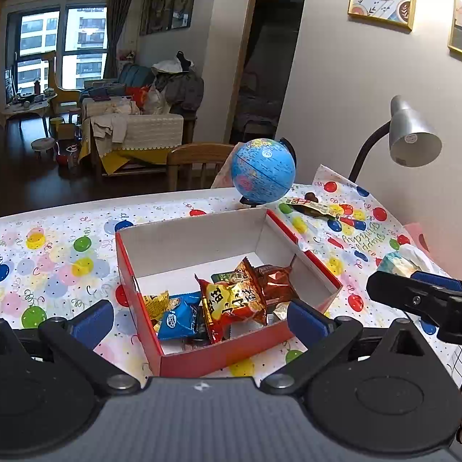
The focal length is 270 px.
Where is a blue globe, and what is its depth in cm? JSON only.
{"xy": [262, 165], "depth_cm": 49.2}
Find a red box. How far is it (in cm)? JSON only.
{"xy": [160, 256], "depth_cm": 44.7}
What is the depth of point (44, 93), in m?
3.00
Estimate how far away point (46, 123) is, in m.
2.74
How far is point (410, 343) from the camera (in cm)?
6.8
